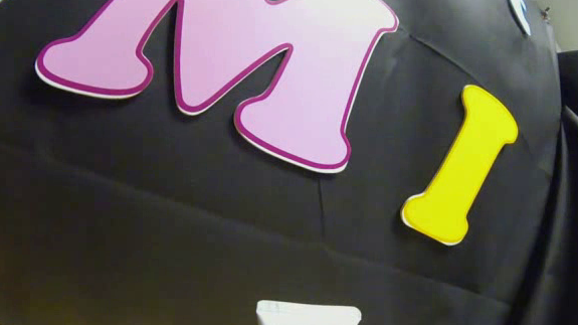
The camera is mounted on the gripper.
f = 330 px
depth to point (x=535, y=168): 608 mm
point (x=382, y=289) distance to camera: 430 mm
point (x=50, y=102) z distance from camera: 252 mm
